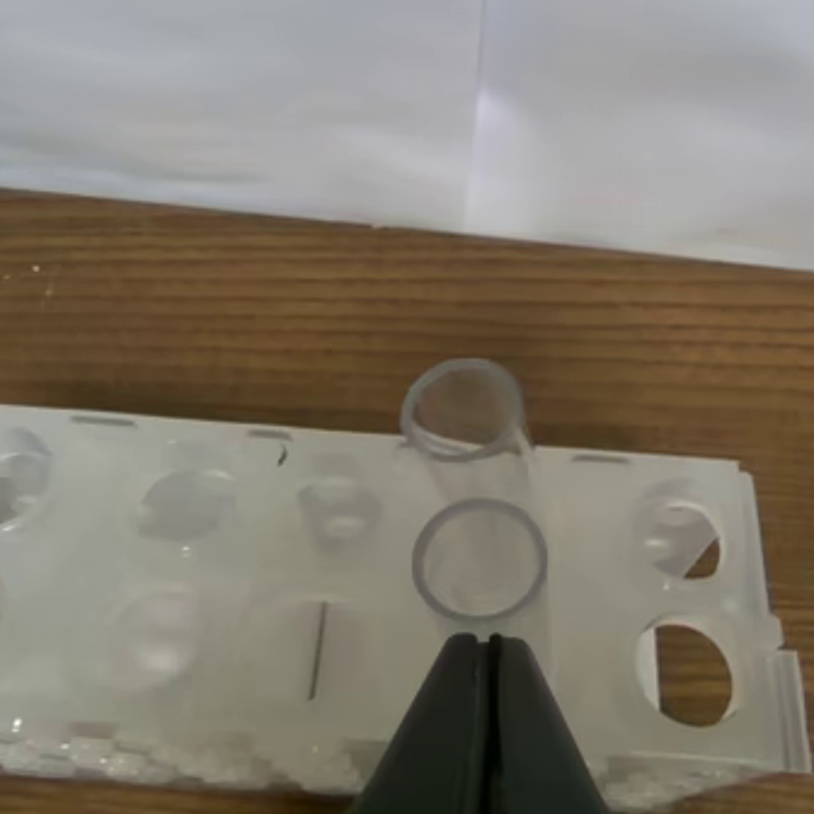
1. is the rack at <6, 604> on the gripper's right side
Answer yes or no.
No.
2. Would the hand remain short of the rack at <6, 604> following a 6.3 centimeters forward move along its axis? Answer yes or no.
No.
